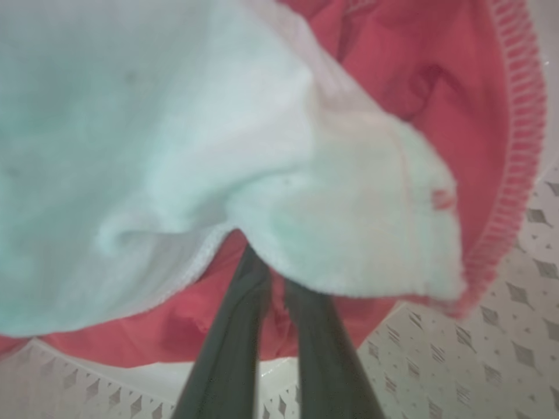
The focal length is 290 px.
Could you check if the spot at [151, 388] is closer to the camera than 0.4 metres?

yes

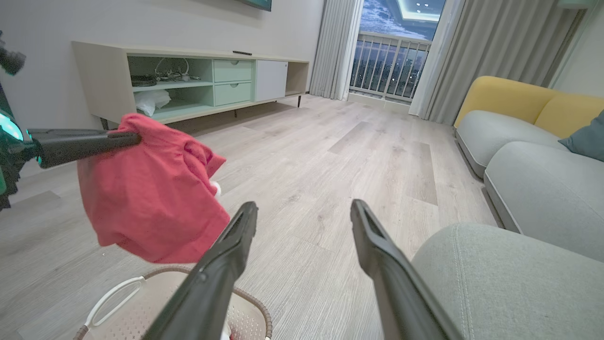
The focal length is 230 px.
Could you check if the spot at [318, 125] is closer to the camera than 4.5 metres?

yes

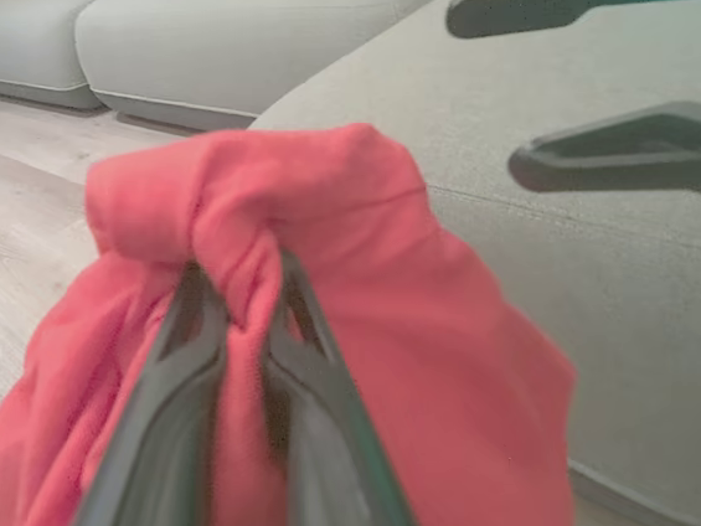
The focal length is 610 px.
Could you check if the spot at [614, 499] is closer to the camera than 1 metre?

yes

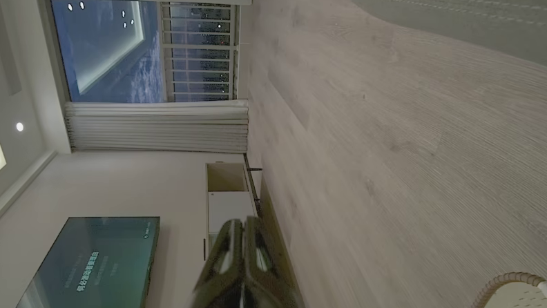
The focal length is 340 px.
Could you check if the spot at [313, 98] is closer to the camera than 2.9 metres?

yes

